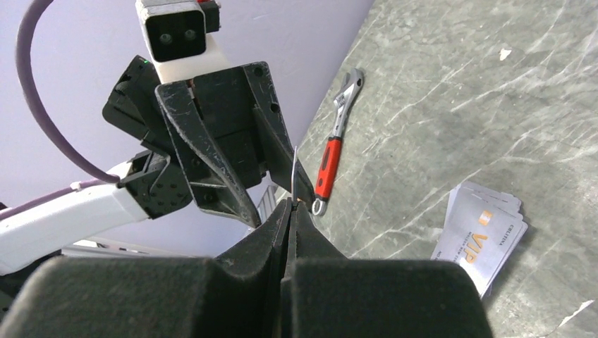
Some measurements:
Do you think the point at (575, 137) or the point at (125, 130) is closer to the camera? -> The point at (575, 137)
Depth check: which is nearer the camera, the point at (398, 60) or the point at (184, 154)? -> The point at (184, 154)
The point at (327, 255) — depth (millimeters)? -> 80 millimeters
How far into the scene is the point at (545, 282), counting from the camera (millimeters)? -> 212 millimeters
I need to know: is the point at (199, 190) over 400 millimeters from the camera? Return a boolean. -> False
How long would a straight line from the point at (398, 60) to the point at (125, 130) be (millimeters)? -> 358 millimeters
